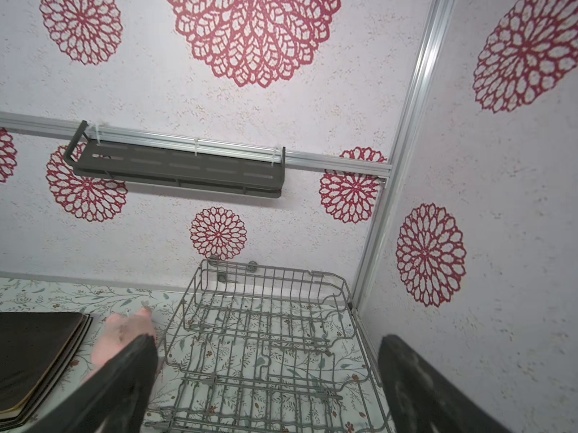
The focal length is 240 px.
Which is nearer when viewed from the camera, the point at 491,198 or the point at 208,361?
the point at 491,198

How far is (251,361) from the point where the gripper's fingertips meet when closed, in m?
0.520

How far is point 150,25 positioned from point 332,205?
598 mm

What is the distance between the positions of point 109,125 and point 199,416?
626mm

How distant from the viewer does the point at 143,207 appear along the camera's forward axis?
656 millimetres

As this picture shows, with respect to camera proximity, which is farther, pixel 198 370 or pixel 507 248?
pixel 198 370

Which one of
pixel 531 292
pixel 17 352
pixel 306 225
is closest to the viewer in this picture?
pixel 531 292

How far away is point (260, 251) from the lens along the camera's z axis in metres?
0.750

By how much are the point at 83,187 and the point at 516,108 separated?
3.097 feet

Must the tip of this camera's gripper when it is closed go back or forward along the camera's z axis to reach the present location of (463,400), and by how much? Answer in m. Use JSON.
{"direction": "back", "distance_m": 0.027}

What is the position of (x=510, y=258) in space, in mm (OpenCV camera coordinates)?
(335, 59, 402)

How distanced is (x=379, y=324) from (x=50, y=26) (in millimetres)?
1048

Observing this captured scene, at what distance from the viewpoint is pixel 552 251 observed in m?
0.351

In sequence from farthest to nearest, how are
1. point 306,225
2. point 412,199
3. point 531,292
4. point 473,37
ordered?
point 306,225
point 412,199
point 473,37
point 531,292

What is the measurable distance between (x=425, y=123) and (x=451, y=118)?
0.245 feet

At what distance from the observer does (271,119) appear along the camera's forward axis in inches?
23.46

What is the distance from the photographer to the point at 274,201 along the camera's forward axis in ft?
2.269

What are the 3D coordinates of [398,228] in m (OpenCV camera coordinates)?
(0.289, 0.029, 0.676)

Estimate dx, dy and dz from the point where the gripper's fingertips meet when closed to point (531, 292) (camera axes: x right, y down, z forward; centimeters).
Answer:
(34.6, 5.1, 27.7)

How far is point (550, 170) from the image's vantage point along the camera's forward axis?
36.0 cm

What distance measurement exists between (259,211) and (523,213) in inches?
20.93

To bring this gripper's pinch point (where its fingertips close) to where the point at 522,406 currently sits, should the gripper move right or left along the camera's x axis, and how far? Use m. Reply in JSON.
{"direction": "right", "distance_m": 0.330}

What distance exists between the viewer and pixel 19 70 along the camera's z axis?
49.2 centimetres

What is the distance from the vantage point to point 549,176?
360mm

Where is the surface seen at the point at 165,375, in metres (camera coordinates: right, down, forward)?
(-0.251, 0.302, 0.480)

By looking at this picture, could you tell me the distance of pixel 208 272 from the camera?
2.473 feet
